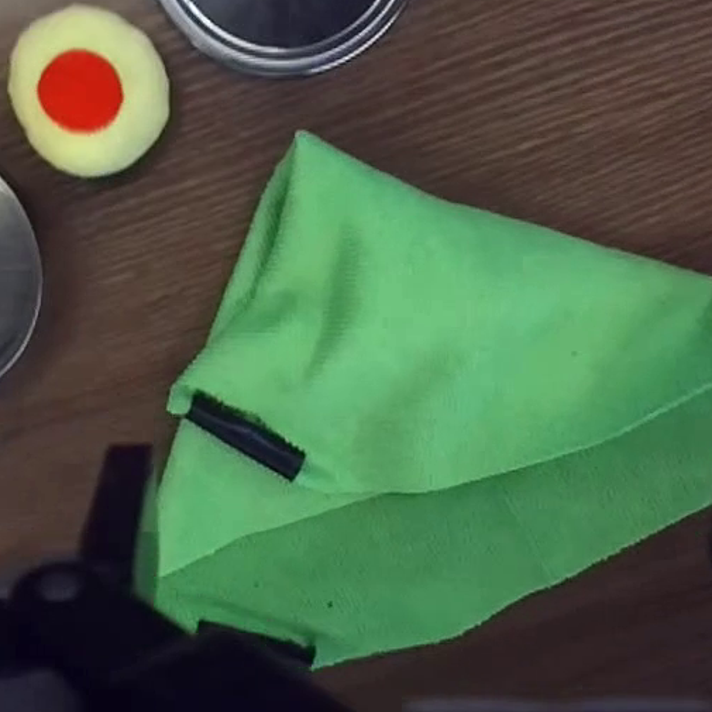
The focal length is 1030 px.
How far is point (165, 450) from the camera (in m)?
0.405
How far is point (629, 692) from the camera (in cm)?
42.2
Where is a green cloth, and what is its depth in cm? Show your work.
Location: (492, 363)
Opposite edges: (193, 361), (664, 529)
Span in the image = sqrt((664 - 193)^2 + (529 - 361)^2) = 500 px
Physical span ≈ 19.0 cm
Distance = focal length * physical span / span in the image = 1030 * 19.0 / 500 = 39.1 cm
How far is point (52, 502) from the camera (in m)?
0.414
